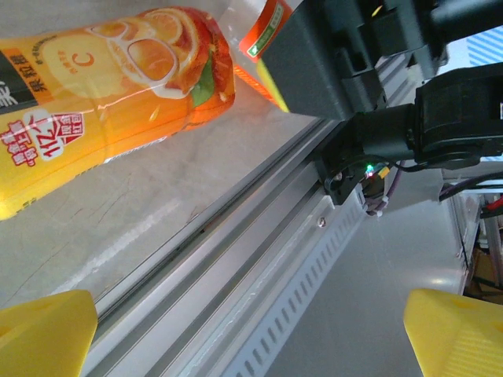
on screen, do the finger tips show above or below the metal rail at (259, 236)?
below

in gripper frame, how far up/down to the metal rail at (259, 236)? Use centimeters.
7.6 cm down

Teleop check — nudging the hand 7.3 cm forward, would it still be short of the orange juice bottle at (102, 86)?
no

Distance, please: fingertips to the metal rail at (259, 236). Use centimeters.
16.7 cm

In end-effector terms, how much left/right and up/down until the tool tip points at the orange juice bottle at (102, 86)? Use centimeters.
5.5 cm left and 5.7 cm up

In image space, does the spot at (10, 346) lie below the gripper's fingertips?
yes

